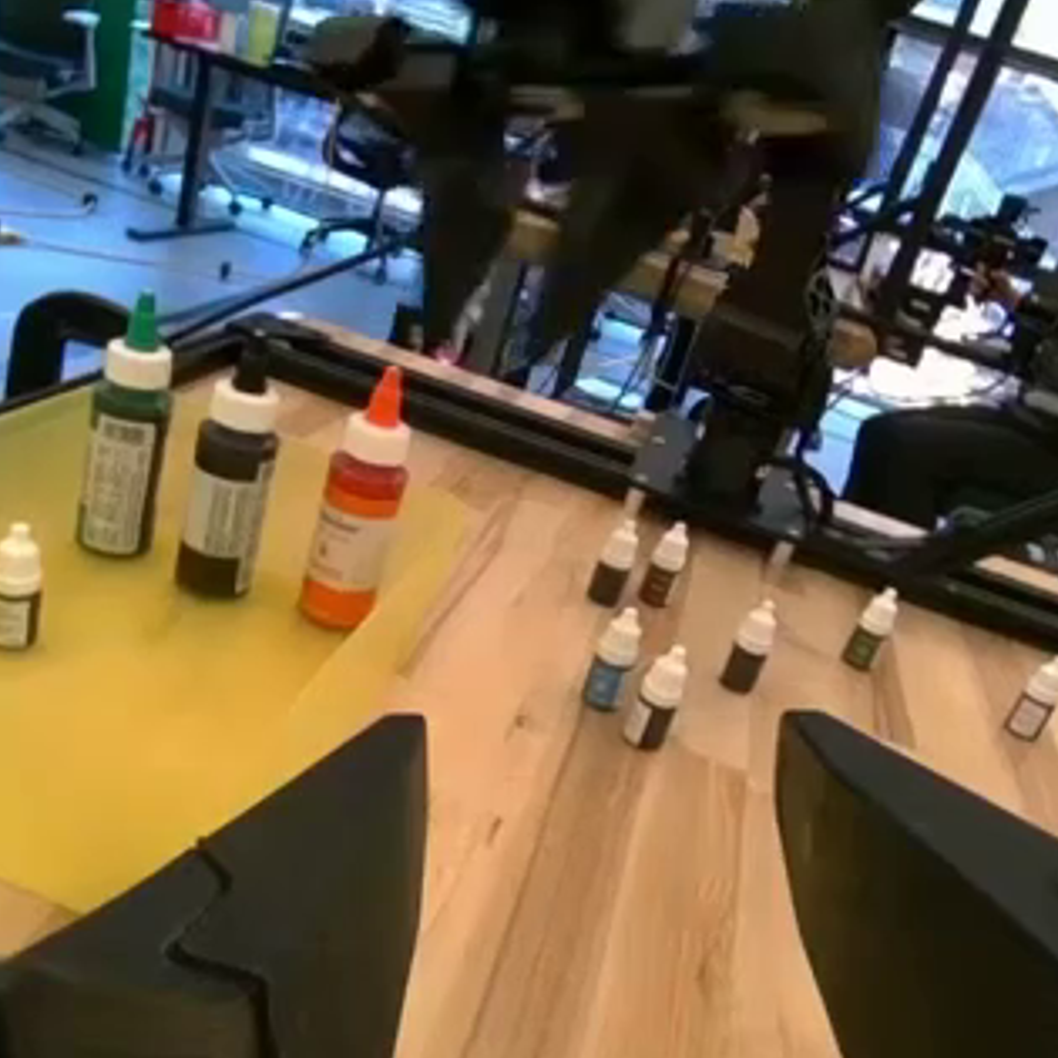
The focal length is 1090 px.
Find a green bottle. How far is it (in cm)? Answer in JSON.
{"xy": [125, 434], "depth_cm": 47.4}
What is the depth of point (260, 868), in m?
0.072
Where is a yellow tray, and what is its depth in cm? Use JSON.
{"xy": [58, 757], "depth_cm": 29.1}
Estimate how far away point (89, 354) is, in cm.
70.6
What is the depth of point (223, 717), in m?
0.419
